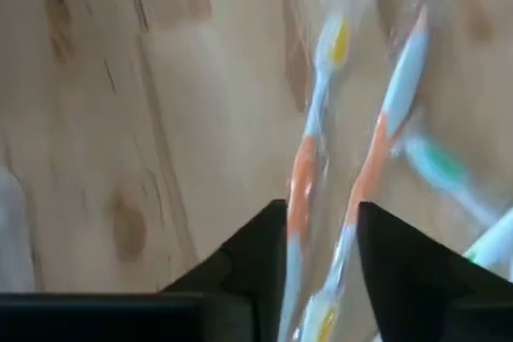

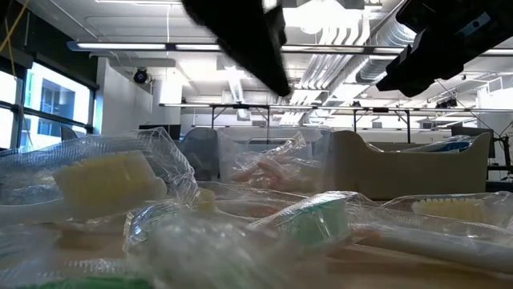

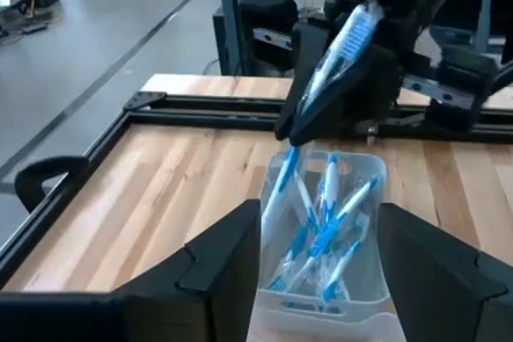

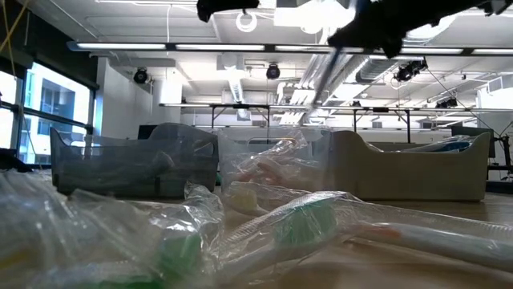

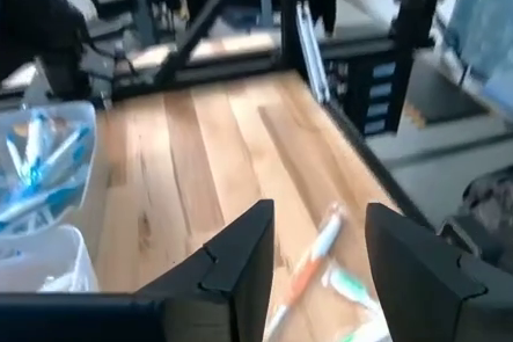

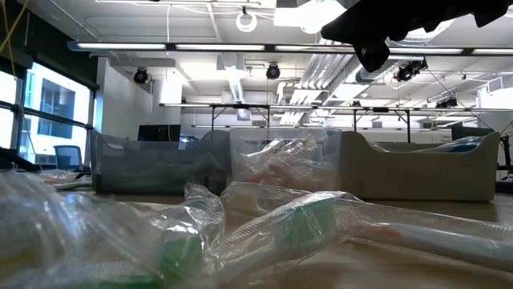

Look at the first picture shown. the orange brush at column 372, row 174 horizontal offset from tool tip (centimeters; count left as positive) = -3.2
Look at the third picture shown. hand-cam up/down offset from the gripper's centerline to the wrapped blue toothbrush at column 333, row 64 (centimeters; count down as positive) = -3.1
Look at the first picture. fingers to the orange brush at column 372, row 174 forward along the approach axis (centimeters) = 8.2
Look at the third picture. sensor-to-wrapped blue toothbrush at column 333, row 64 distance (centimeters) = 24.1
